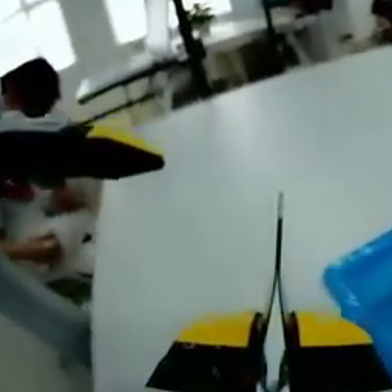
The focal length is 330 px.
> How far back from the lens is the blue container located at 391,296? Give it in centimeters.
about 18.1 centimetres
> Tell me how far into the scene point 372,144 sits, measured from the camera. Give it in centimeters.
about 35.0 centimetres
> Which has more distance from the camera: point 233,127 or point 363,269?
point 233,127
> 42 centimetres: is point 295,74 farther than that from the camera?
yes
